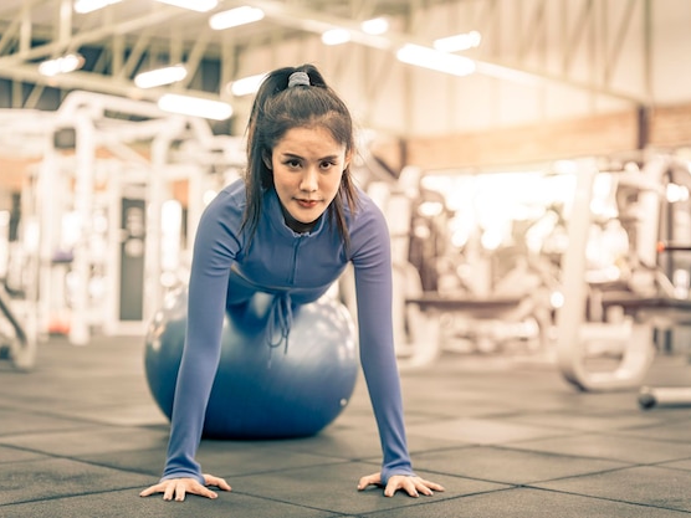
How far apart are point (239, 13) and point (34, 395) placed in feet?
23.8

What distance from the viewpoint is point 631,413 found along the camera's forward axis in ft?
13.2

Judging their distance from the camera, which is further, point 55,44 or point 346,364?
point 55,44

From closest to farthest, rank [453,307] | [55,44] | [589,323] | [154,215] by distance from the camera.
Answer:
1. [453,307]
2. [589,323]
3. [154,215]
4. [55,44]

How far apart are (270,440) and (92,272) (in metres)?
8.02

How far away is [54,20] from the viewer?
565 inches

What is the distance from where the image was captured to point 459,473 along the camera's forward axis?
8.17 ft

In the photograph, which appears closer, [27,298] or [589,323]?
[27,298]

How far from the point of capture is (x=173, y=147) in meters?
16.2

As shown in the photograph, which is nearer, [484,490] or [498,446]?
[484,490]

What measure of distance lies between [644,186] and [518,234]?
10.9 feet

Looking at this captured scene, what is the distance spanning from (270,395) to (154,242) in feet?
23.4

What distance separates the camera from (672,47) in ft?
38.3

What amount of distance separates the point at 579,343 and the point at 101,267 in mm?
7237

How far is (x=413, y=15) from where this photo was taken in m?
14.3

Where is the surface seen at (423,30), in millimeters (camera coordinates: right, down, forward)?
(1168, -3438, 14522)

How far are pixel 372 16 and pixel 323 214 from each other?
42.0ft

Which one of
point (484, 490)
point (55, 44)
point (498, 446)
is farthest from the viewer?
point (55, 44)

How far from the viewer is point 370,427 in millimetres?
3454

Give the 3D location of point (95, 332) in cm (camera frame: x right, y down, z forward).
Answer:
(-289, 85, 1122)

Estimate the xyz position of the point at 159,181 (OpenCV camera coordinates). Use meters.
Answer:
(-1.84, -0.77, 9.63)

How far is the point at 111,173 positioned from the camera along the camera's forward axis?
36.3ft

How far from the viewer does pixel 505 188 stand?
13.8 metres
